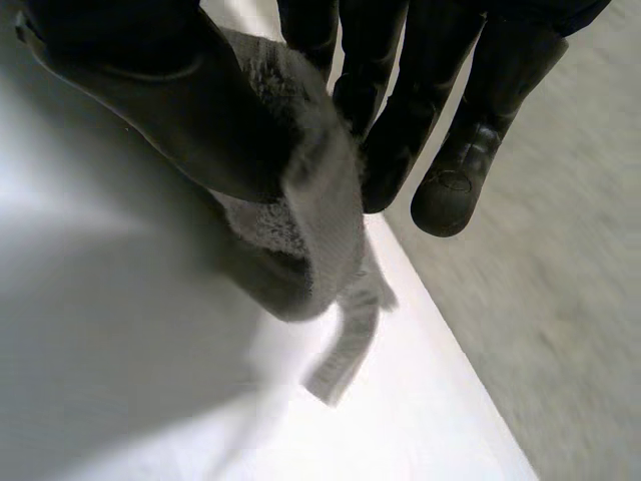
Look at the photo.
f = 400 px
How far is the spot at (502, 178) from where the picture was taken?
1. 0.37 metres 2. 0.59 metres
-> 2. 0.59 metres
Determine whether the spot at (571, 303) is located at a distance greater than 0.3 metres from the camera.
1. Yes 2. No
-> 1. Yes
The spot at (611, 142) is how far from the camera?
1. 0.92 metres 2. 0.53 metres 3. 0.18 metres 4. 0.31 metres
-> 2. 0.53 metres
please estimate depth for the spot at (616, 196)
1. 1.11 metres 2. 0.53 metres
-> 2. 0.53 metres
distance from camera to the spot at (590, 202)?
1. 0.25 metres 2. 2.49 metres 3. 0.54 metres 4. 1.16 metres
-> 3. 0.54 metres
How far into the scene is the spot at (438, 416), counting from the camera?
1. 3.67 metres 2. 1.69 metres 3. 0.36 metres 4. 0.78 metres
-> 3. 0.36 metres
